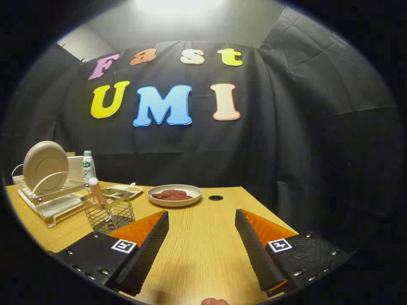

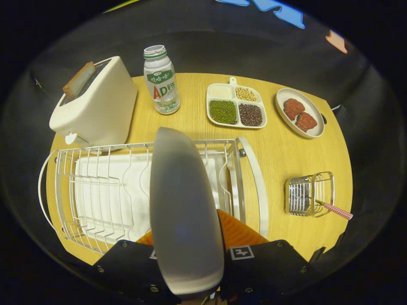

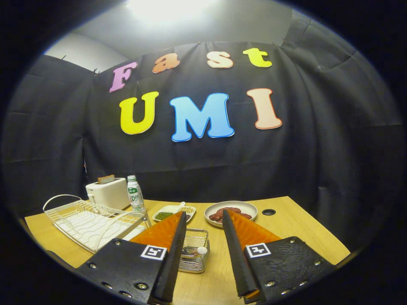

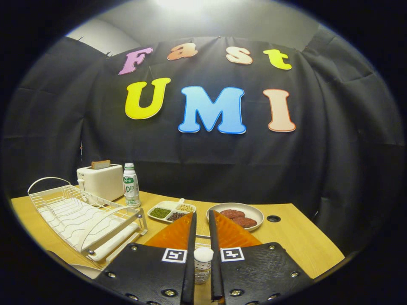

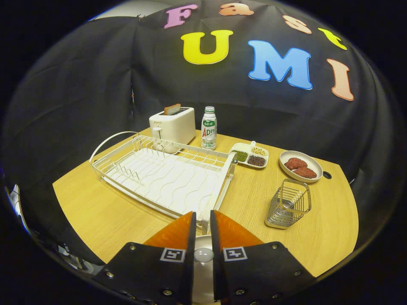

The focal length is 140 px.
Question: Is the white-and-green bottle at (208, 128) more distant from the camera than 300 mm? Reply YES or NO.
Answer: YES

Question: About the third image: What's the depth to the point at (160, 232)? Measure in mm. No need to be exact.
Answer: The camera is 92 mm from the point at (160, 232).

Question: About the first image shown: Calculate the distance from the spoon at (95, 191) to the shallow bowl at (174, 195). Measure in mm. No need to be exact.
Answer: Approximately 350 mm.

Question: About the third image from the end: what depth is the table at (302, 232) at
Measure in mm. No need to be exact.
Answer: 259 mm from the camera.

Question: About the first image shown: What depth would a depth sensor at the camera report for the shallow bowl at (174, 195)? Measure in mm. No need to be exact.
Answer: That's 459 mm.

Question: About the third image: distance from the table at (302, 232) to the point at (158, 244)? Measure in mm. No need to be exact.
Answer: It's about 424 mm.

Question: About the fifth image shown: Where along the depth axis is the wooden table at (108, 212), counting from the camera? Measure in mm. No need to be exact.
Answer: Around 276 mm.

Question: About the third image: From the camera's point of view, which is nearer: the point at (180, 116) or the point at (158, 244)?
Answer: Going with the point at (158, 244).

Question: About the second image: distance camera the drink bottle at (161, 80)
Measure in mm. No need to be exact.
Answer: Roughly 208 mm.

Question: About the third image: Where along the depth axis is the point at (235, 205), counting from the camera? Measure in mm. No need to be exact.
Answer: 556 mm.

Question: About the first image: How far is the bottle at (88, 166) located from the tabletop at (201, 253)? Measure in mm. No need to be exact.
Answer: About 573 mm apart.

